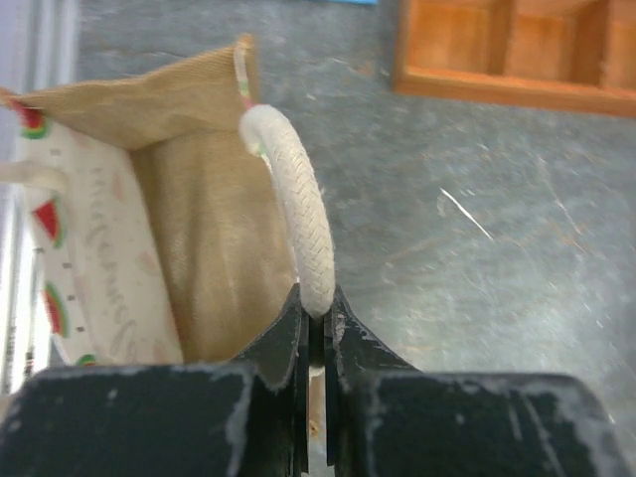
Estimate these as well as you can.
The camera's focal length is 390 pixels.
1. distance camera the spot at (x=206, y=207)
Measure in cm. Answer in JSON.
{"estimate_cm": 33.1}
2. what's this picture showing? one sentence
A black gripper is holding the pale rope handle of an open tan bag with watermelon prints, with an orange-brown divided tray nearby on a grey surface.
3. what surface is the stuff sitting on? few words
a scuffed grey surface
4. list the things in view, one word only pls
bag
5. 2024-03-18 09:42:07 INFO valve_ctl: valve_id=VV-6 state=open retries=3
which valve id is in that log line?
The valve id is VV-6.
